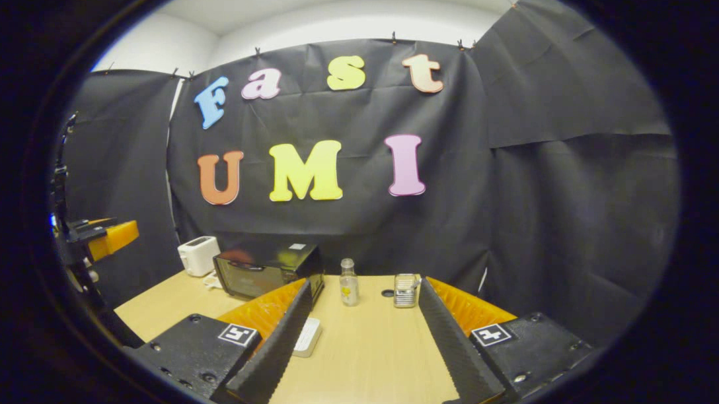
real distance point (489, 230) to point (287, 121) = 114.7 centimetres
real distance point (322, 318) to point (516, 267) = 76.9 centimetres
real distance point (364, 119) to point (473, 103) = 54.6 centimetres
depth to point (442, 258) = 92.9 centimetres
point (489, 230) distance to camera = 87.7 centimetres
point (364, 119) z-depth = 90.2 centimetres
proximity winner point (322, 318) vs point (287, 121) = Point (322, 318)
